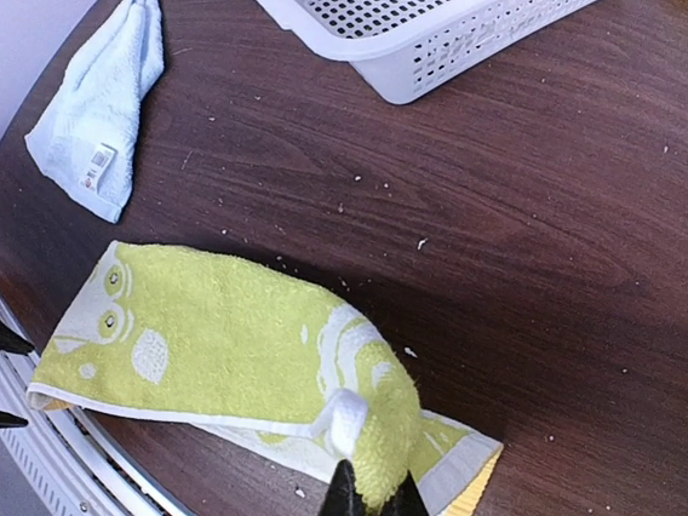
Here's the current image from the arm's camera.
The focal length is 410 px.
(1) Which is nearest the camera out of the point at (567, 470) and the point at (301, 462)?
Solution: the point at (567, 470)
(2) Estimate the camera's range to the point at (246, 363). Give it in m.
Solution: 0.242 m
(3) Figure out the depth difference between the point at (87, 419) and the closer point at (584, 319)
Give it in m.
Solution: 0.083 m
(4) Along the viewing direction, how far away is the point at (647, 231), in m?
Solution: 0.215 m
